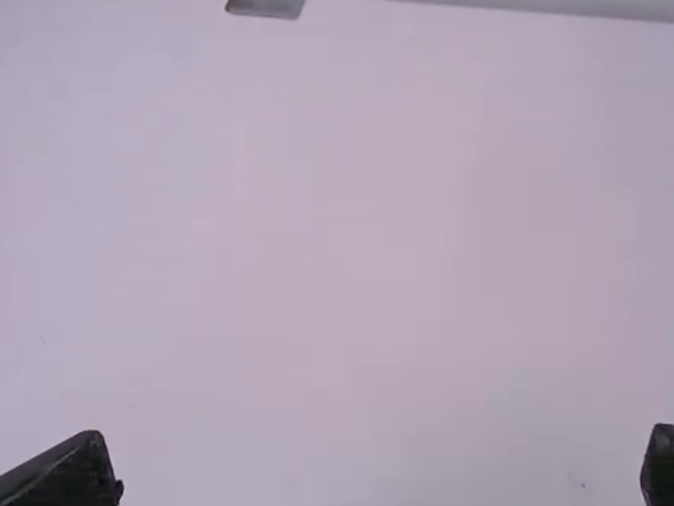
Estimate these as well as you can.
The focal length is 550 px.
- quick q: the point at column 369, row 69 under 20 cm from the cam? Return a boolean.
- false
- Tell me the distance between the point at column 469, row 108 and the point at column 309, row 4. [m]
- ~0.171 m
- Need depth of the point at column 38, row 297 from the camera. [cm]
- ~35.3 cm
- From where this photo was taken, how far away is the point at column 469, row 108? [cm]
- ~38.6 cm
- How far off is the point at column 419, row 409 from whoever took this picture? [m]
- ~0.291 m
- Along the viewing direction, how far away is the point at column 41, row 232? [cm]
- ~37.7 cm
